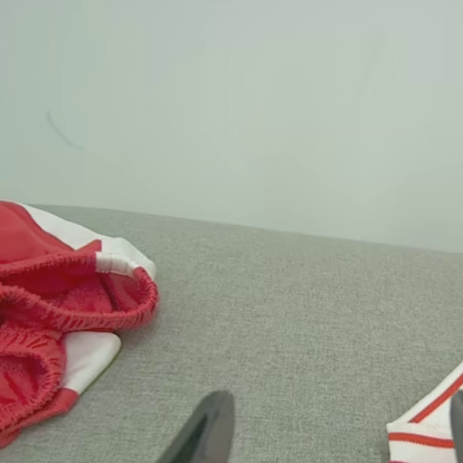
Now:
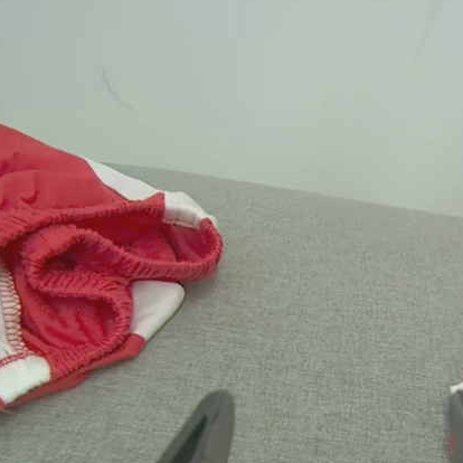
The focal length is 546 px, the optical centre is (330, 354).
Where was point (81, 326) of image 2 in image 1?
[10, 383]
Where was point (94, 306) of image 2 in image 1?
[23, 363]
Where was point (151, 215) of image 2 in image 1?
[83, 265]
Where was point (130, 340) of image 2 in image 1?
[61, 395]
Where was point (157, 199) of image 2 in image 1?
[91, 248]
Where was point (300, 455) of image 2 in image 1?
out of view
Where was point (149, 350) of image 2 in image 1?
[82, 404]
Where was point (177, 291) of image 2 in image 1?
[112, 341]
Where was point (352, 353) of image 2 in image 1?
[291, 396]
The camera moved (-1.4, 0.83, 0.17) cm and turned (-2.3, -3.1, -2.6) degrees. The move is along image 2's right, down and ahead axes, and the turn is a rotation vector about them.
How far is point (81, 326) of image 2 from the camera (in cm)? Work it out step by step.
In image 1: (10, 383)
Lens distortion: small
With the camera's turn undone = (10, 383) rotated by (2.3, 3.1, 2.6) degrees = (48, 347)
Parallax in x = 48 - 81 = -33 px
Pixels from centre = 48 - 330 = -282 px
Depth = (focal length · move right - pixels from centre · move ahead) / parallax = (546 · (-1.4) - (-282) · 0.17) / (-33) = (-764.4 - (-47.94)) / (-33) = -716.46 / (-33) = 21.7 cm
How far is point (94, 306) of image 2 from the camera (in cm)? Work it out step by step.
In image 1: (23, 363)
Lens distortion: small
With the camera's turn undone = (23, 363) rotated by (2.3, 3.1, 2.6) degrees = (61, 328)
Parallax in x = 61 - 94 = -33 px
Pixels from centre = 61 - 330 = -269 px
Depth = (focal length · move right - pixels from centre · move ahead) / parallax = (546 · (-1.4) - (-269) · 0.17) / (-33) = (-764.4 - (-45.73)) / (-33) = -718.67 / (-33) = 21.8 cm
